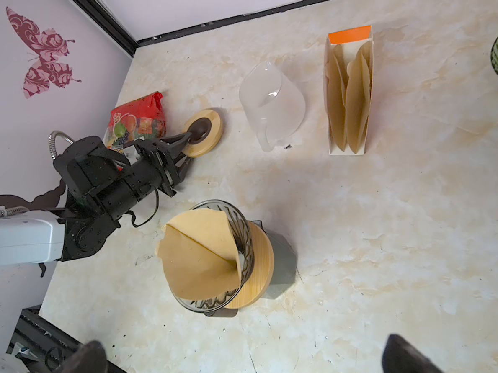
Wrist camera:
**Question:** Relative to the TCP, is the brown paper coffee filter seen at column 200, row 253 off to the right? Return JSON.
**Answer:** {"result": false}

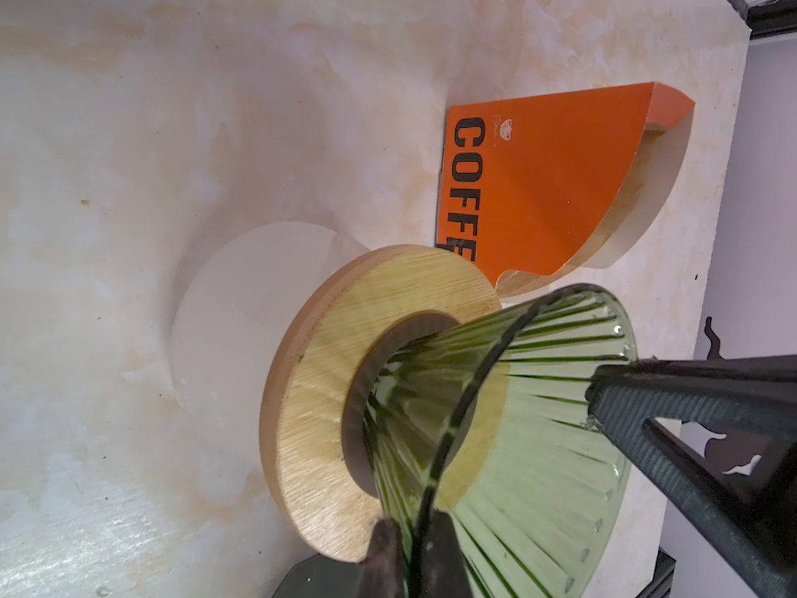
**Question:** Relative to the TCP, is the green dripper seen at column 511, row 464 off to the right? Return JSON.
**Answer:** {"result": true}

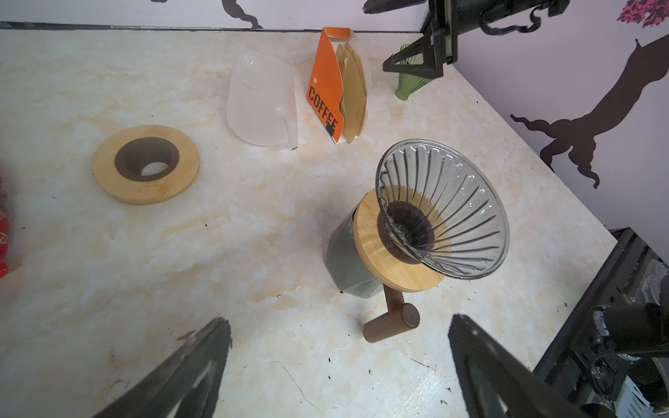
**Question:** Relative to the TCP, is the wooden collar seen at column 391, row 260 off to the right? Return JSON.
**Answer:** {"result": true}

